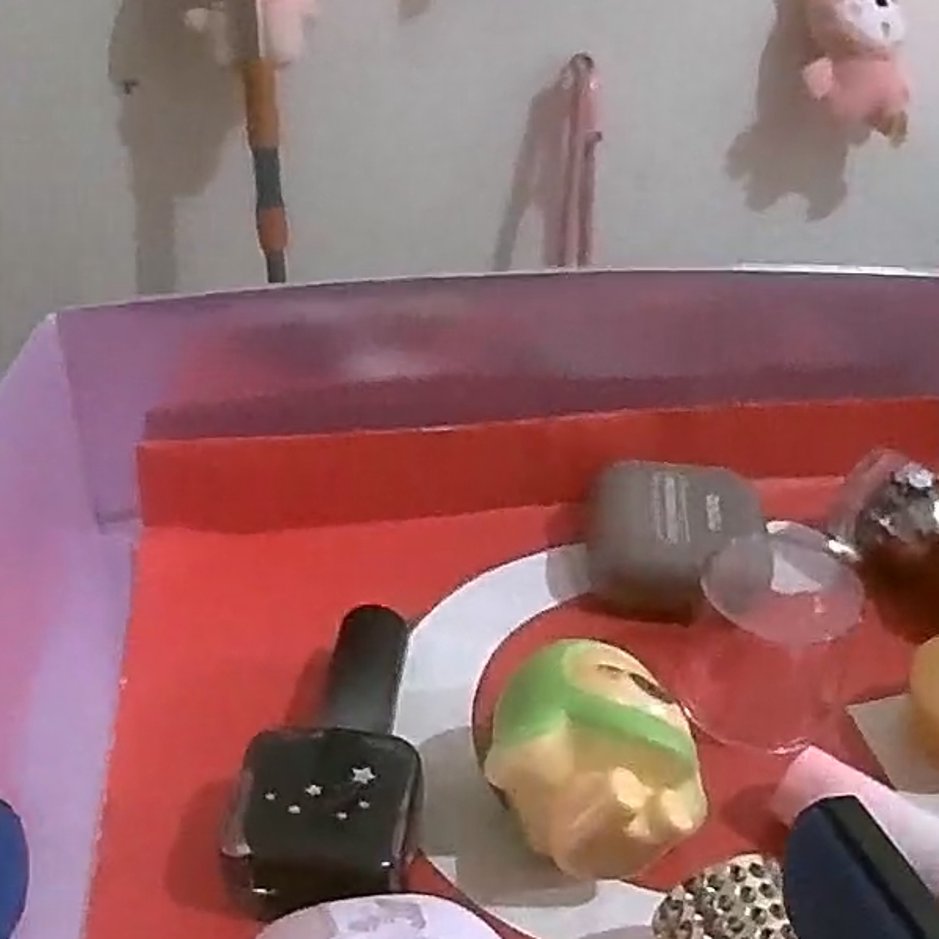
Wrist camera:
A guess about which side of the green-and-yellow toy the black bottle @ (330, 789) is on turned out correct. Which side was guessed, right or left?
Left.
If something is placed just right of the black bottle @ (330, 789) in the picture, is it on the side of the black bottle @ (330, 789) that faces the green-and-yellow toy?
Yes.
